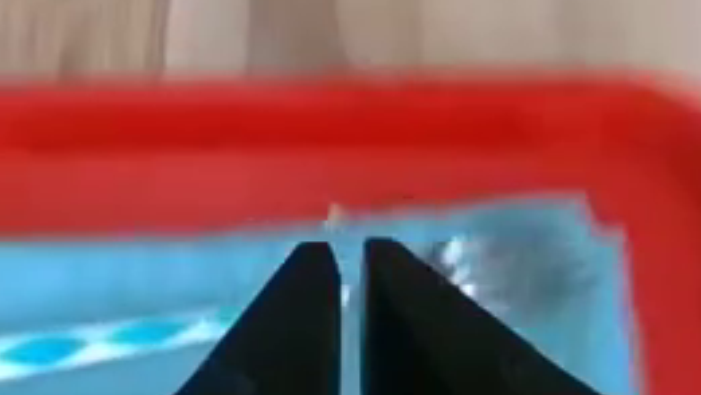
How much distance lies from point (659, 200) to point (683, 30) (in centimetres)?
7.2

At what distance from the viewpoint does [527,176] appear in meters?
0.31

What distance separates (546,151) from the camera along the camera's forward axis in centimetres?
31.6

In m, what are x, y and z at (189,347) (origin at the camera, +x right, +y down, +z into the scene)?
(-0.054, 0.049, 0.287)

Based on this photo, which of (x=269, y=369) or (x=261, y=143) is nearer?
(x=269, y=369)

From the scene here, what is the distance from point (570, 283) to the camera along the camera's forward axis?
29.2cm

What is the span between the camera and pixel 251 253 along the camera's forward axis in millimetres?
298

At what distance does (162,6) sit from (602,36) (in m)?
0.17

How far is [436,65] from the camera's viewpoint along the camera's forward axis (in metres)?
0.33

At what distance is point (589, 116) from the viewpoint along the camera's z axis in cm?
31.1

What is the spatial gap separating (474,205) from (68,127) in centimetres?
14.9

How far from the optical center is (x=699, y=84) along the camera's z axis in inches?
12.96

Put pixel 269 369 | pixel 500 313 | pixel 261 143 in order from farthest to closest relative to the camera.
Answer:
pixel 261 143 → pixel 500 313 → pixel 269 369

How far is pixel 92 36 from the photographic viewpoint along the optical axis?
340 mm

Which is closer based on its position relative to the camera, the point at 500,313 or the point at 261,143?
the point at 500,313

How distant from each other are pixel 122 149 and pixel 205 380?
0.26 meters

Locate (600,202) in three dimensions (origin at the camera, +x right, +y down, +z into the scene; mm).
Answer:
(84, 1, 310)

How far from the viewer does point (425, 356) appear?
7.4 centimetres

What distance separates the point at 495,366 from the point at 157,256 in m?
0.24

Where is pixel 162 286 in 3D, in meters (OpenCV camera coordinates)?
(-0.064, 0.030, 0.294)

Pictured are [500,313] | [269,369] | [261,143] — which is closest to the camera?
[269,369]

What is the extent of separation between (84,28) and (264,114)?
9.0cm

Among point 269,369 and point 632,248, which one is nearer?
point 269,369
